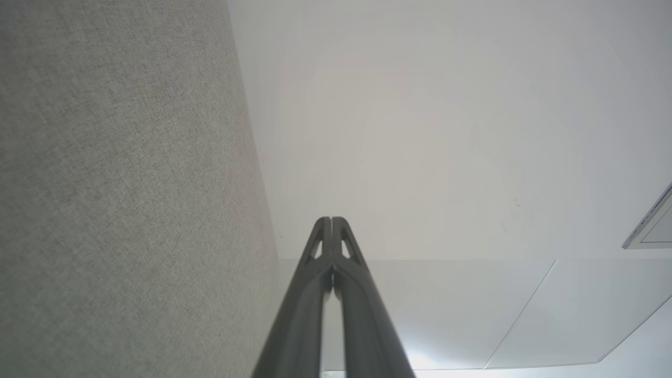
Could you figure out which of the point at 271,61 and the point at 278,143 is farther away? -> The point at 278,143
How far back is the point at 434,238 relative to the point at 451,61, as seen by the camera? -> About 203 millimeters
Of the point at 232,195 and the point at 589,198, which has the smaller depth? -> The point at 232,195
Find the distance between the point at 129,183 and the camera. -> About 154 millimeters
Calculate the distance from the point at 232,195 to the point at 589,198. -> About 713 millimeters
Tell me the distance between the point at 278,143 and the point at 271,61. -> About 144 millimeters
